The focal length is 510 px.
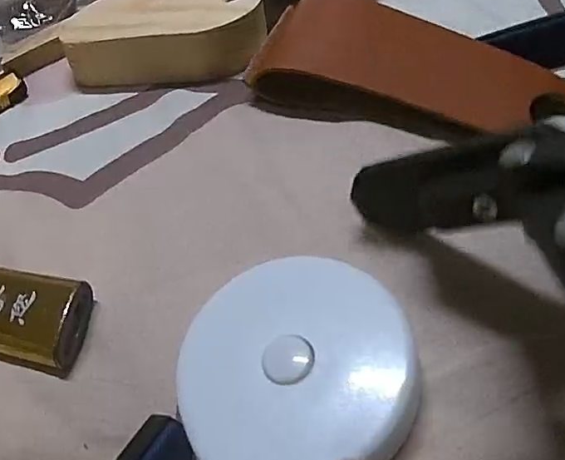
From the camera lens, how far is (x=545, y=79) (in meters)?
0.145

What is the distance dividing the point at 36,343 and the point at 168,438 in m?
0.047

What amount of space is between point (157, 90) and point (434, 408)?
15.1 centimetres

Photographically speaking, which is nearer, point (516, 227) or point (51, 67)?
point (516, 227)

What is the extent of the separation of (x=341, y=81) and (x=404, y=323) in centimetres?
8.2

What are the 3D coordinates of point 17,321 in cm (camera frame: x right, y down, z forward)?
(-7.1, 2.2, 12.2)

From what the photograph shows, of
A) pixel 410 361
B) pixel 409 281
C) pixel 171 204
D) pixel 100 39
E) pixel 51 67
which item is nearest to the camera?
pixel 410 361

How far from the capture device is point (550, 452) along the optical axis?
8.9 centimetres

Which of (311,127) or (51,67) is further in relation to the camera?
(51,67)

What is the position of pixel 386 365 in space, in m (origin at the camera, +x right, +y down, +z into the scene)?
(0.020, 0.026, 0.095)

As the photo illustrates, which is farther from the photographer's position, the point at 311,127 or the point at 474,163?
the point at 311,127

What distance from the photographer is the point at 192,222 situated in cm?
14.4

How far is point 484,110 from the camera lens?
14.3 centimetres

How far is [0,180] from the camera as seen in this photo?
0.173 m

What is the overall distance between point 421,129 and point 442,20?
75mm

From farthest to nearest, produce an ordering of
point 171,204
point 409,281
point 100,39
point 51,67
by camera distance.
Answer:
point 51,67, point 100,39, point 171,204, point 409,281

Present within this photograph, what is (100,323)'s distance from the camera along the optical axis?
0.128m

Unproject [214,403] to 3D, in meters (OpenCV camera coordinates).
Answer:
(-0.015, 0.034, 0.099)

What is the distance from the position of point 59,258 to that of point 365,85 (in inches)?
4.11

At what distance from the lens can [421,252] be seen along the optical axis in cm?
12.6

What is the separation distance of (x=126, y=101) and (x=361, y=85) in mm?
94

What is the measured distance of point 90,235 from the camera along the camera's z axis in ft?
0.484

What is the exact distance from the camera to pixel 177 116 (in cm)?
17.6
